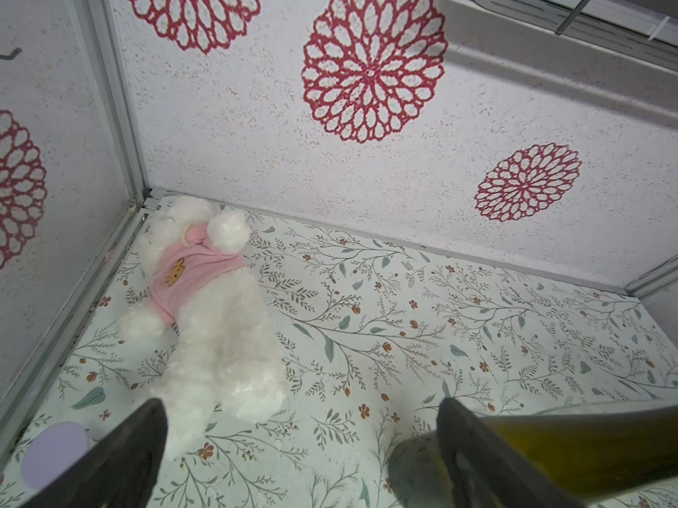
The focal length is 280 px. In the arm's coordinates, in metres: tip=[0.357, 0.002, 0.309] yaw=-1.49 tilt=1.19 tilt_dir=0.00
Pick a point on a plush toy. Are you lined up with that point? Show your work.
Plush toy: pixel (225, 365)
Where the gripper would land if it went straight down: (252, 483)
Offset right in the image: about -0.043 m
Offset up in the image: about 0.078 m
Image right, in the arm's axes = (cos(yaw), sin(yaw)) = (cos(-1.49), sin(-1.49)) = (0.081, -0.997)
Image up, in the arm's axes = (-sin(yaw), cos(yaw)) = (0.997, 0.081)
Move = offset right * image right + offset up * image up = -0.043 * (0.081, -0.997) + 0.078 * (0.997, 0.081) = (0.074, 0.049) m
New position = tip + move = (0.357, 0.002) + (0.074, 0.049) = (0.431, 0.051) m
Distance to move = sqrt(0.074^2 + 0.049^2) = 0.089 m
Lined up (within 0.02 m)? 0.089 >= 0.02, so no
